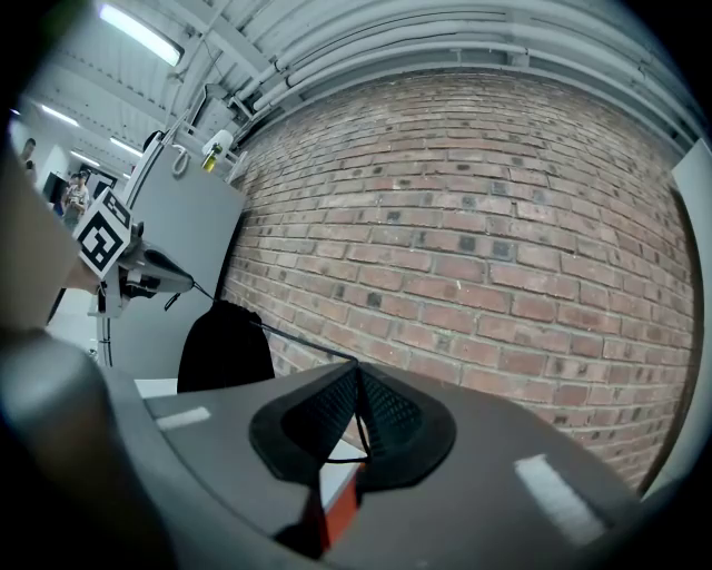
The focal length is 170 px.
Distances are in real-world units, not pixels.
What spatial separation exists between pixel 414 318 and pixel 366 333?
123 millimetres

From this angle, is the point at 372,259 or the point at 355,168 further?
the point at 355,168

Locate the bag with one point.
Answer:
(227, 346)

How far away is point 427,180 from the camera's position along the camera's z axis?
41.1cm

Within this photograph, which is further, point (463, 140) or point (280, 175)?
point (280, 175)

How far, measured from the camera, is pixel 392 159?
0.475 m

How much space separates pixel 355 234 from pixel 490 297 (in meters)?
0.379

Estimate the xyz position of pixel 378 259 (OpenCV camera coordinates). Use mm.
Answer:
(51, -57, 431)

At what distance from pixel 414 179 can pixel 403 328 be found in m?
0.412

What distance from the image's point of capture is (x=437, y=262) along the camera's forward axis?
0.368 m

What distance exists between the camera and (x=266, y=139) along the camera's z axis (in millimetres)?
1058

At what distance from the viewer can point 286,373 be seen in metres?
0.491

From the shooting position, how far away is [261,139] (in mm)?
1118

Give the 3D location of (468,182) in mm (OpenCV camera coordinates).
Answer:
(293, -266, 362)

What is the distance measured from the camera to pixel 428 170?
1.362 feet

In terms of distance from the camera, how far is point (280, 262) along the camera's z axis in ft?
1.959

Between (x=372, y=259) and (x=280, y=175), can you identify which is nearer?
(x=372, y=259)

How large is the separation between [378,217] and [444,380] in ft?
1.443
